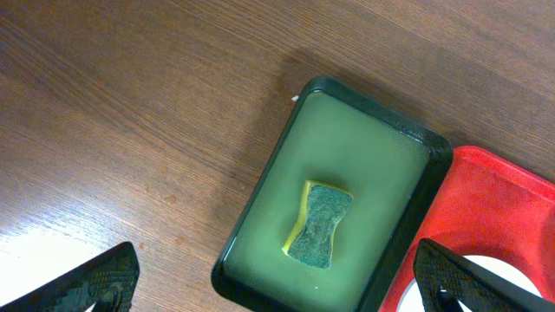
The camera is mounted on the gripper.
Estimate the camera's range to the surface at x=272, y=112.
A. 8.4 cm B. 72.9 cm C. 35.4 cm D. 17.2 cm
C
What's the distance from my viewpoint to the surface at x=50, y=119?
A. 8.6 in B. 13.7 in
B
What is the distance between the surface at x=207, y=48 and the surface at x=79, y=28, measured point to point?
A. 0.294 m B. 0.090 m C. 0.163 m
C
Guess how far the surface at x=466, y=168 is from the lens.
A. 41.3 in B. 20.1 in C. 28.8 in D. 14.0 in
D
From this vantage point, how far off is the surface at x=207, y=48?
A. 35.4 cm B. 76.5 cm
A
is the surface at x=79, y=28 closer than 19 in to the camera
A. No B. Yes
B
